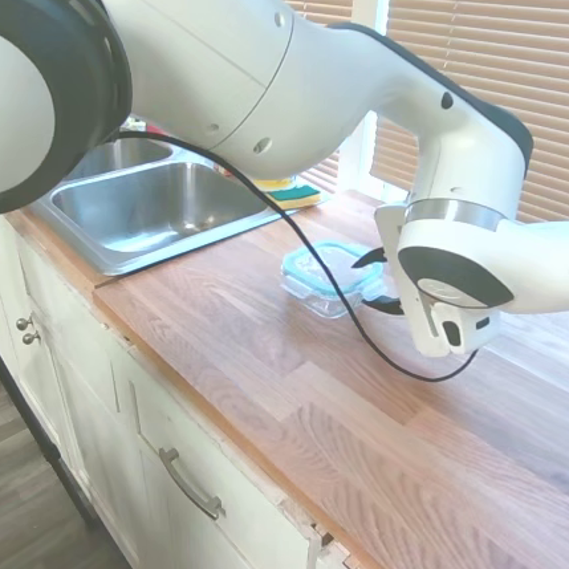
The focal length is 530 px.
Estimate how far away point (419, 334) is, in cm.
64.4
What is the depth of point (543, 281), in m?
0.434
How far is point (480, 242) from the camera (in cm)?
43.1
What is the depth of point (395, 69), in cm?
37.3
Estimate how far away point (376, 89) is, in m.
0.348
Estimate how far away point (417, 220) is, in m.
0.455
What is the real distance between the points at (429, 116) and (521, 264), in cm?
14.4
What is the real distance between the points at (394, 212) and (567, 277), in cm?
22.9
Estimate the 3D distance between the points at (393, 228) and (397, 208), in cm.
2.8
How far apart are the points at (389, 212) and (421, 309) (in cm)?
12.2
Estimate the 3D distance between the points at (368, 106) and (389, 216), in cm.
31.6
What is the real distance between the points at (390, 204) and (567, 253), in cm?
23.3
